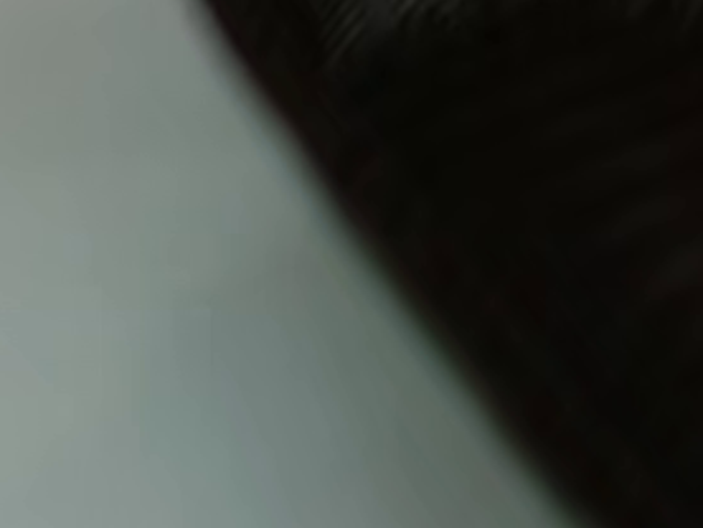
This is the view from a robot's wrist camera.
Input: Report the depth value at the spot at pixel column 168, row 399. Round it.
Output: 44 cm
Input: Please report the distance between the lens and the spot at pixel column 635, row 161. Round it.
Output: 50 cm
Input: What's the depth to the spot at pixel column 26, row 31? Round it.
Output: 53 cm
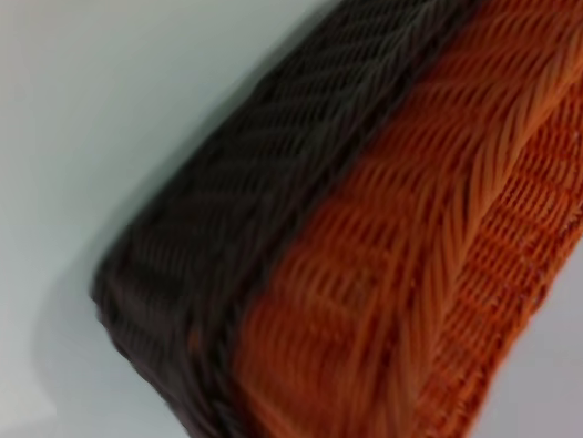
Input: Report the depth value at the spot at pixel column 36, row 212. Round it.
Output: 26 cm
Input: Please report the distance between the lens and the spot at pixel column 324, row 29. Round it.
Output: 35 cm
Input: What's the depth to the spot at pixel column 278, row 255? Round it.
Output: 23 cm
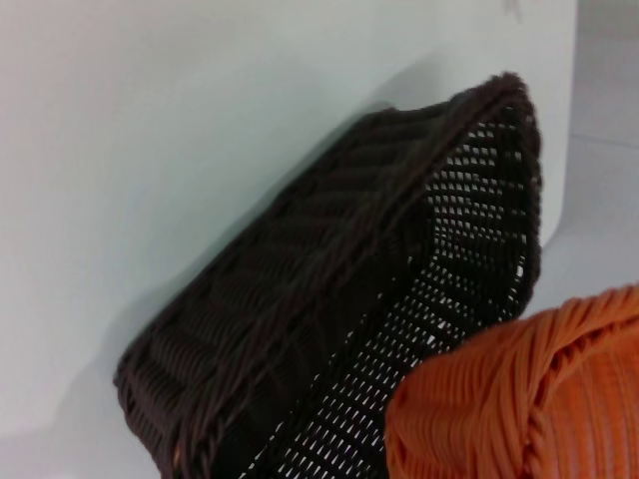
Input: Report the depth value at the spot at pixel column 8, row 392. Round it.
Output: 26 cm
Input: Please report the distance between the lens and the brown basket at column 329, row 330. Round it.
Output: 42 cm
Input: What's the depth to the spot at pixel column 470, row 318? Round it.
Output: 45 cm
